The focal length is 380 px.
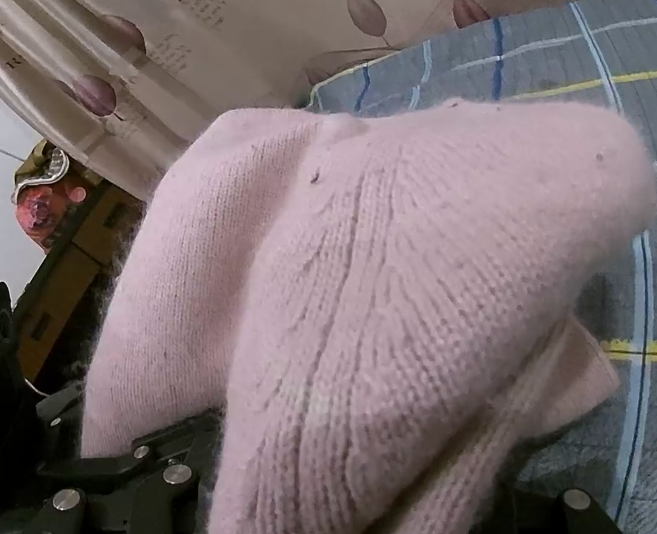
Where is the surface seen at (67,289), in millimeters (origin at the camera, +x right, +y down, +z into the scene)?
(-811, 52, 989)

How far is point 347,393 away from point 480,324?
0.086 feet

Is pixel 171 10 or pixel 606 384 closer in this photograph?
pixel 606 384

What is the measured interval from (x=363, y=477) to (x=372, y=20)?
59.0 centimetres

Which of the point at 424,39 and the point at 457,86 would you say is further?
the point at 424,39

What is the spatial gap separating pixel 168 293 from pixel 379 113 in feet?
1.37

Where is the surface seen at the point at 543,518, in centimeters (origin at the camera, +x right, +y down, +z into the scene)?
(5.0, 5.6, 6.3)

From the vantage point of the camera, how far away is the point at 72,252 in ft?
3.27

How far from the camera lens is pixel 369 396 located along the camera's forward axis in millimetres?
62

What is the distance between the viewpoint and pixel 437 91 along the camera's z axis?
39.1 cm

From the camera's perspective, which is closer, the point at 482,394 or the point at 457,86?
the point at 482,394

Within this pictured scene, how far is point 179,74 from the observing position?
0.66 metres

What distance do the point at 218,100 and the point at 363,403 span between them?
795 millimetres

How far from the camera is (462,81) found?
369 mm

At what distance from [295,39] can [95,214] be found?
0.85 meters

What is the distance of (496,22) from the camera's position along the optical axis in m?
0.38

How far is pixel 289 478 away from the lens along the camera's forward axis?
0.195 ft

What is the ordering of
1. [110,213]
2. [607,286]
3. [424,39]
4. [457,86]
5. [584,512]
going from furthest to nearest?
[110,213] → [424,39] → [457,86] → [607,286] → [584,512]

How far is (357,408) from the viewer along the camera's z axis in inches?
2.42

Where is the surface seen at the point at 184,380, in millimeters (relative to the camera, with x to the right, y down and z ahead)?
(-43, 33, 104)

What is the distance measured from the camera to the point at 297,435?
2.45 inches

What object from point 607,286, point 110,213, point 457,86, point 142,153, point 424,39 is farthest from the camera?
point 110,213

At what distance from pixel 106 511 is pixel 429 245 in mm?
95
